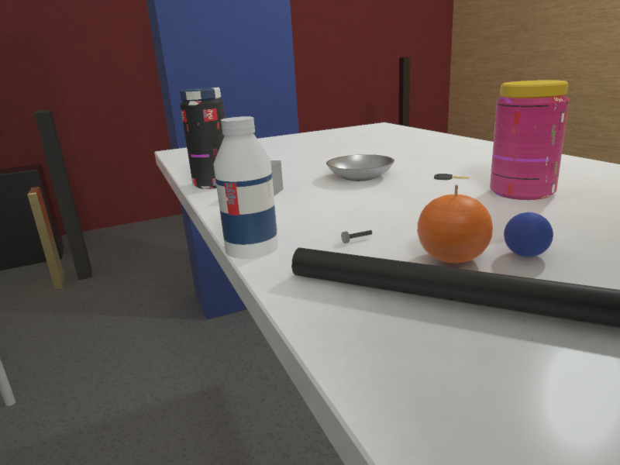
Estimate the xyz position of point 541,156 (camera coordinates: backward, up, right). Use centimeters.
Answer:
(-53.4, 8.8, 27.0)

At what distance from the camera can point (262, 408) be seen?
1392 millimetres

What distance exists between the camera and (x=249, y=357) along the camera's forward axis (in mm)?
1633

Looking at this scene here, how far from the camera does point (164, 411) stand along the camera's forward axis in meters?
1.405

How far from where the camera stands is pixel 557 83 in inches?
20.14

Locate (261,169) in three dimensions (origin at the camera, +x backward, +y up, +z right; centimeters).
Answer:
(-42.1, 5.8, -4.5)

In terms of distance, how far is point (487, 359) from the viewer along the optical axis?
0.280m

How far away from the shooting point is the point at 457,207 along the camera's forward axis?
1.249ft

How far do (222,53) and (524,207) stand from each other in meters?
1.339

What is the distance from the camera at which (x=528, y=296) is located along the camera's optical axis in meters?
0.311

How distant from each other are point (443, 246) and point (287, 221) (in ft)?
0.691

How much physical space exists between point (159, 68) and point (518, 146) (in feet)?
4.915

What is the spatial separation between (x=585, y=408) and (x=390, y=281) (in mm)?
151

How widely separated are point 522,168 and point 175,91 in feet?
4.332

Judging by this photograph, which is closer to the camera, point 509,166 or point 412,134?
point 509,166

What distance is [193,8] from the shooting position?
151.9 cm

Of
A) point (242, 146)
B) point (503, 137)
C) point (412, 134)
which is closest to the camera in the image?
point (242, 146)

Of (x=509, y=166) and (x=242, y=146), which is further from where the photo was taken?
(x=509, y=166)

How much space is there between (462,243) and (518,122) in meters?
0.235

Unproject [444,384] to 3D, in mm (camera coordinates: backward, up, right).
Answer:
(-261, -87, 76)

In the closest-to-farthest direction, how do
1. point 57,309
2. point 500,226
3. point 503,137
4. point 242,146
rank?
1. point 242,146
2. point 500,226
3. point 503,137
4. point 57,309

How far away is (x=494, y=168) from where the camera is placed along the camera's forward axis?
1.893ft

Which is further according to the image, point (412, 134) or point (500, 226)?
point (412, 134)
